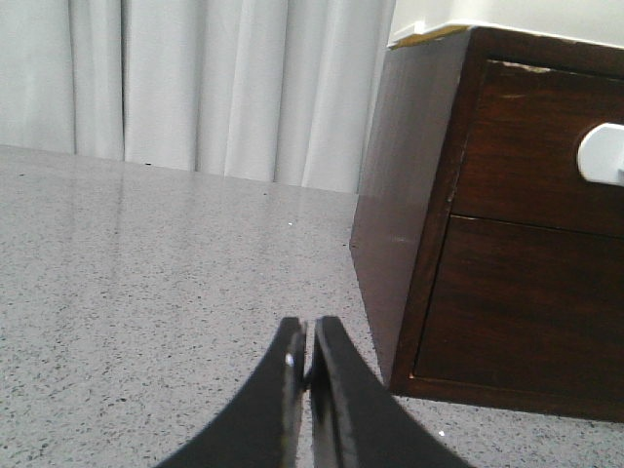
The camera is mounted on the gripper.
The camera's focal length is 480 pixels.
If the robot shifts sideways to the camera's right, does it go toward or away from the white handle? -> toward
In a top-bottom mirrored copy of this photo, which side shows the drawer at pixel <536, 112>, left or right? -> right
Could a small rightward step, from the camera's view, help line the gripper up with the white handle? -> yes
